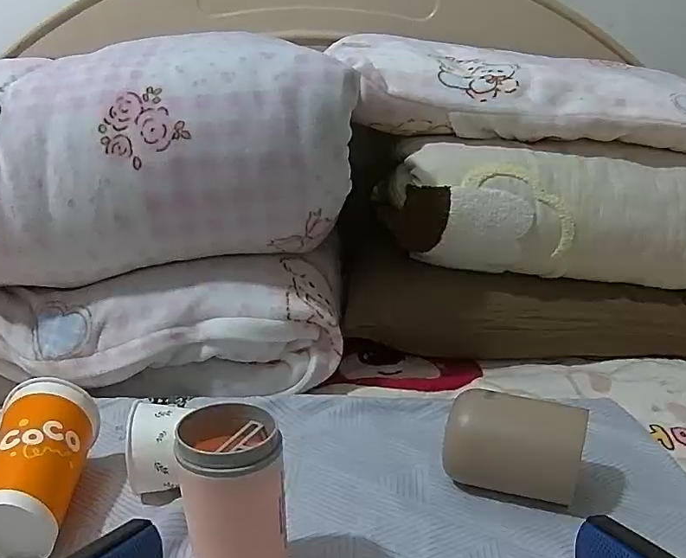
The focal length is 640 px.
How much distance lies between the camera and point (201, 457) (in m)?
0.33

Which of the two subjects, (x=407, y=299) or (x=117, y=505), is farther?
(x=407, y=299)

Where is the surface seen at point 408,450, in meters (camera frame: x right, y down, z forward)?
(0.057, 0.147, 0.539)

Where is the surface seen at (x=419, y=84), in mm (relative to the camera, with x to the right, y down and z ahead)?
(83, -220, 696)

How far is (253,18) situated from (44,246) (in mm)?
645

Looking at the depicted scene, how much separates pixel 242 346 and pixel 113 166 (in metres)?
0.21

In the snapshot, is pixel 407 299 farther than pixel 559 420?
Yes

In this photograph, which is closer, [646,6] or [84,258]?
[84,258]

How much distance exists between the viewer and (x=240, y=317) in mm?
603

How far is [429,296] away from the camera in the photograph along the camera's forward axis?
729mm

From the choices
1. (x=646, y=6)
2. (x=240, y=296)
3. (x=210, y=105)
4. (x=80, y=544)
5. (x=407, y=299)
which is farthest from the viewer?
(x=646, y=6)

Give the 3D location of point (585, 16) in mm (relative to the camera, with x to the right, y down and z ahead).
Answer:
(451, -518, 1102)

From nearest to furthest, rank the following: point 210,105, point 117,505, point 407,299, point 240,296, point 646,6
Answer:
point 117,505, point 210,105, point 240,296, point 407,299, point 646,6

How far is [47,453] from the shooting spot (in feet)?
1.37

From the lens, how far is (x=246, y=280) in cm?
62.3

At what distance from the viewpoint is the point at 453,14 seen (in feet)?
3.44

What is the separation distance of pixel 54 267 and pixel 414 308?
39.2 centimetres

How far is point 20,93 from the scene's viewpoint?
0.57 meters

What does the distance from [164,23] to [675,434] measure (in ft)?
3.30

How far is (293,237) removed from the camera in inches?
25.17

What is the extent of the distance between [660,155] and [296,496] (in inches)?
23.47

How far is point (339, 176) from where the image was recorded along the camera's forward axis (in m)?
0.62

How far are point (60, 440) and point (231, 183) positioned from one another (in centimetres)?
26.9
